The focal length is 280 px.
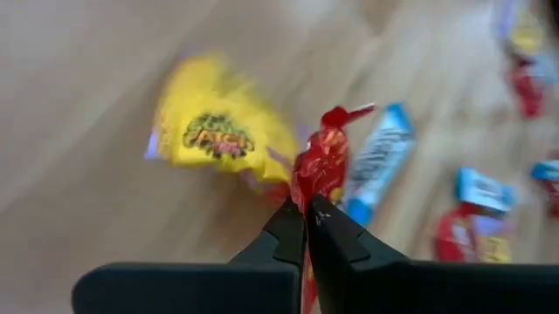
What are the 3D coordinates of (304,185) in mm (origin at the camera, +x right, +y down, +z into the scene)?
(9, 10, 107)

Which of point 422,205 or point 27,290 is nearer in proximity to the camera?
point 27,290

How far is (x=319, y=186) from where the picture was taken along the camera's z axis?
0.113 metres

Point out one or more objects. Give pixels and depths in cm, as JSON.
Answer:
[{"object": "blue-and-white bar", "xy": [380, 161], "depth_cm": 20.0}, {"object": "red candy packet", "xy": [322, 166], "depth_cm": 11.8}, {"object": "yellow packet", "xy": [219, 133], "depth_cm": 10.3}]

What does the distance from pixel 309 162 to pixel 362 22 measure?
5.44 inches

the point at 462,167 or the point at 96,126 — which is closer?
the point at 96,126

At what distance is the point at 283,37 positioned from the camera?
16.2 centimetres

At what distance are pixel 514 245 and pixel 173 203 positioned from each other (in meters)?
0.378

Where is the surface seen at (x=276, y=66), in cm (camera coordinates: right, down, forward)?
(-0.3, -5.2, 15.9)

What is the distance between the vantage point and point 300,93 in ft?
0.548

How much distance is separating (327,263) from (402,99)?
7.22 inches

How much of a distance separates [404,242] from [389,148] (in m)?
0.072

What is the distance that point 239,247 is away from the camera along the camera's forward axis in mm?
142

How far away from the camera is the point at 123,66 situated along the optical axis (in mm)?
118

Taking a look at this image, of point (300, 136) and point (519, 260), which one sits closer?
point (300, 136)

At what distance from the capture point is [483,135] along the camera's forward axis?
0.291 m

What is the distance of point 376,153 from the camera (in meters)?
0.199

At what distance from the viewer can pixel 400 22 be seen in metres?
0.224
